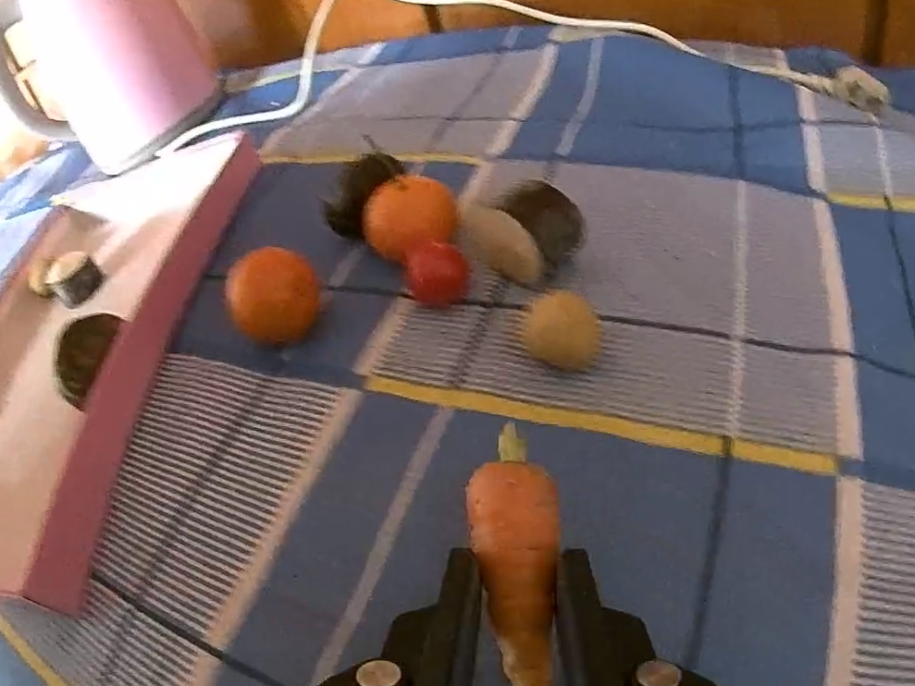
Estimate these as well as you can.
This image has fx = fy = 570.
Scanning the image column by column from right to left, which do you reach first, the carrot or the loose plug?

the loose plug

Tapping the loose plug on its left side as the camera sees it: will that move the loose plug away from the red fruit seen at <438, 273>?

yes

